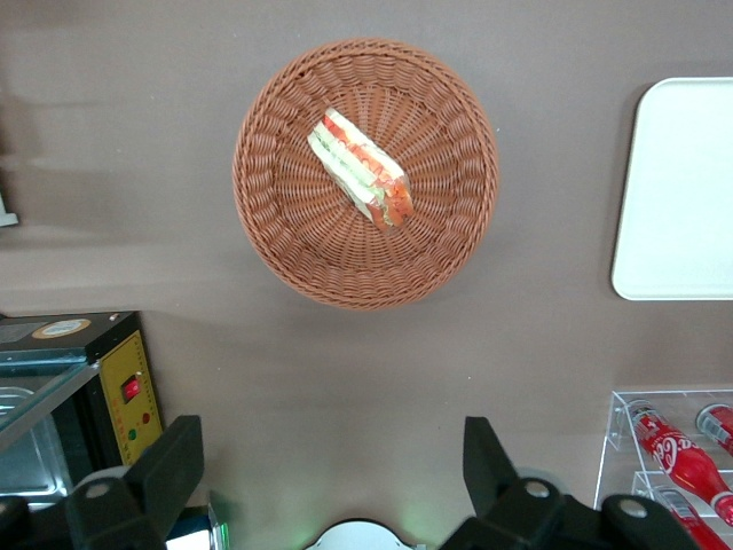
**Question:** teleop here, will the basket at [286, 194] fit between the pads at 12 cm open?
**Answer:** No

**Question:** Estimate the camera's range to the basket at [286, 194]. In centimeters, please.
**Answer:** About 53.7 cm from the camera.

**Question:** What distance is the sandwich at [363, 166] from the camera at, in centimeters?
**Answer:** That's 43.2 cm.

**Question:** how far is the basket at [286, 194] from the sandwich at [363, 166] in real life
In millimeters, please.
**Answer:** roughly 141 mm

